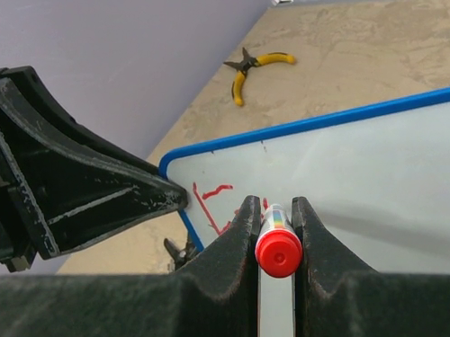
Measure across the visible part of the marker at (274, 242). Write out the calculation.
True span ≈ 1.1 cm
Endpoints: (255, 252), (294, 233)
Span in the image = √((294 - 255)² + (252 - 233)²) = 43 px
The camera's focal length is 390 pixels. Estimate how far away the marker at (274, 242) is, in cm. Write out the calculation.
Distance = focal length × true span / span in the image = 390 × 1.1 / 43 = 10.0 cm
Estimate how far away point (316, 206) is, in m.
0.220
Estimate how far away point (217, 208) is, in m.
0.252
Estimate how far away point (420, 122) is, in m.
0.176
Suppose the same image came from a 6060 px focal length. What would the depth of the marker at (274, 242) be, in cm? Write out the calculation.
Distance = focal length × true span / span in the image = 6060 × 1.1 / 43 = 155.0 cm
